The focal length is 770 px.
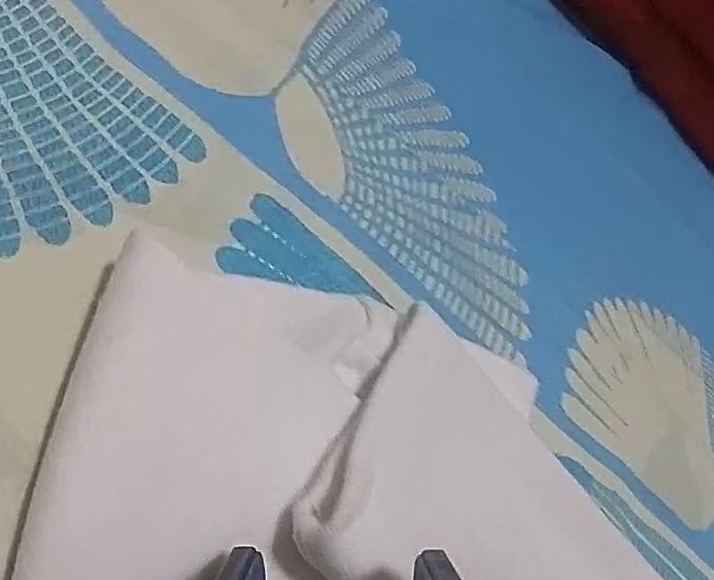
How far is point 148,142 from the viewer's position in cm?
24.1

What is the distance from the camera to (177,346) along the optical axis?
206 mm

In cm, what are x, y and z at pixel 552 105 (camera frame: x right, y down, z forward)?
(12.6, -12.1, 47.7)

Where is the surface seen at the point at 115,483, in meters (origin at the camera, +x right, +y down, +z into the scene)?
(-0.059, 0.046, 0.177)

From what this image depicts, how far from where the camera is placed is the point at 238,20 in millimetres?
304

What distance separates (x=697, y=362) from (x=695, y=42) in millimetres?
317

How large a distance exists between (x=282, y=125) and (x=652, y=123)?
436 millimetres

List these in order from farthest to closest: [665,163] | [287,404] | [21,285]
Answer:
[665,163] → [287,404] → [21,285]

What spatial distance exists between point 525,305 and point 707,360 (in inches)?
7.25

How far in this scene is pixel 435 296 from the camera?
11.57 inches

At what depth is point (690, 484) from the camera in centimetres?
35.6

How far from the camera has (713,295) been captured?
505 millimetres

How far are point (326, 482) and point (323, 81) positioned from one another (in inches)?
7.18

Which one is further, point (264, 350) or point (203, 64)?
point (203, 64)

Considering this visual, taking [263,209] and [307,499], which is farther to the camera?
[263,209]

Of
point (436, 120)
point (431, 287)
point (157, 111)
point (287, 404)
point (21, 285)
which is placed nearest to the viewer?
point (21, 285)

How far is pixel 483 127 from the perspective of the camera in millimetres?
395

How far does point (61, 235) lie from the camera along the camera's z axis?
0.203 metres

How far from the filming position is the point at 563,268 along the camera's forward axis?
372 mm

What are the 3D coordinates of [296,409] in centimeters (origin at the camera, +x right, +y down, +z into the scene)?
(-1.7, 3.3, 21.3)

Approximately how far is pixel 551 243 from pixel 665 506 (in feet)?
0.461

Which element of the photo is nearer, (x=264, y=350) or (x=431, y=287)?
(x=264, y=350)

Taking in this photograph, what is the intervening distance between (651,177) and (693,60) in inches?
6.29
